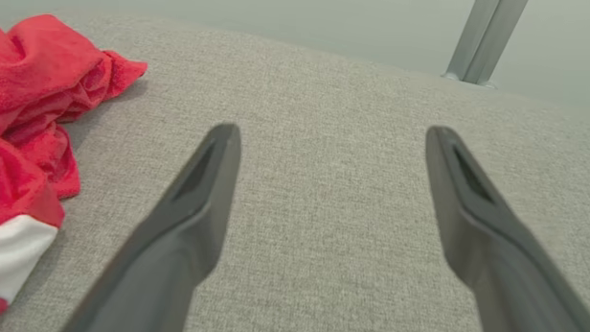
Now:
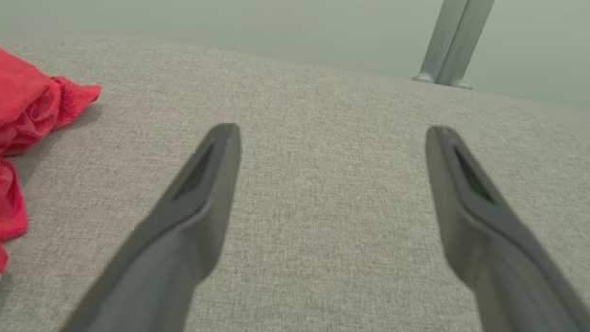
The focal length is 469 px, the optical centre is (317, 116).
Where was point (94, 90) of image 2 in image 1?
[141, 66]
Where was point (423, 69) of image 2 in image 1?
[450, 68]
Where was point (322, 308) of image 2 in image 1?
[356, 283]
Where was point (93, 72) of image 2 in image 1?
[137, 50]
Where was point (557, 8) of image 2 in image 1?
out of view
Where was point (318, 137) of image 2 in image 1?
[352, 124]
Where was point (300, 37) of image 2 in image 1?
[329, 31]
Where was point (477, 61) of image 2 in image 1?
[505, 64]
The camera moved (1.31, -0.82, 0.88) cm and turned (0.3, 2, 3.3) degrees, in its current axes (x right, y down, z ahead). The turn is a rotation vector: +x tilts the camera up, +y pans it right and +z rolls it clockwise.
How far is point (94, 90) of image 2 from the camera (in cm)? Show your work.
In image 1: (141, 66)
Lens distortion: small
Without the rotation = (141, 66) rotated by (-0.3, -2, -3.3) degrees = (120, 79)
Parallax in x = 120 - 94 = 26 px
Pixels from centre = 120 - 317 = -197 px
Depth = (focal length * move right - pixels from centre * move ahead) / parallax = (469 * 1.31 - (-197) * 0.88) / 26 = (614.39 - (-173.36)) / 26 = 787.75 / 26 = 30.3 cm
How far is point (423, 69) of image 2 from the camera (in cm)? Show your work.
In image 1: (450, 68)
Lens distortion: small
Without the rotation = (450, 68) rotated by (-0.3, -2, -3.3) degrees = (430, 64)
Parallax in x = 430 - 423 = 7 px, too small to triangulate
Depth by eye: about 75.9 cm
